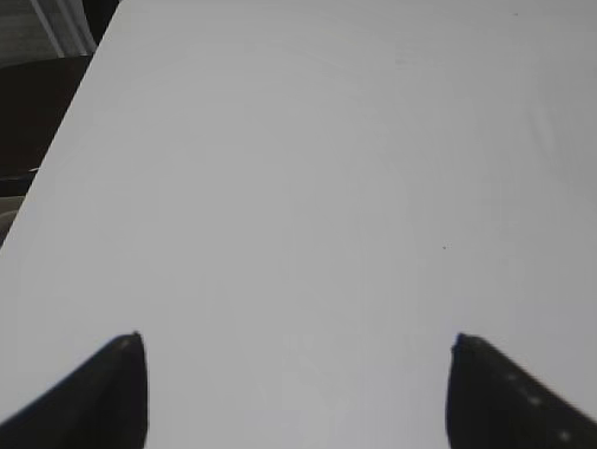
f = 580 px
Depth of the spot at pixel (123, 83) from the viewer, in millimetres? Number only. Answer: 554
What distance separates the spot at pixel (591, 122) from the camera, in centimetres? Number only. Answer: 47.9
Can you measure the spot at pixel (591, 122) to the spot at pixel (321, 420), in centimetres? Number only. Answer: 33.3
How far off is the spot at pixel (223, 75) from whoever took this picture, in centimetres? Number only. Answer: 55.4
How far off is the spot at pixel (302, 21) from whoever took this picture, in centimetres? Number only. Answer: 60.6
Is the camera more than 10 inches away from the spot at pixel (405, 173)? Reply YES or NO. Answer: YES
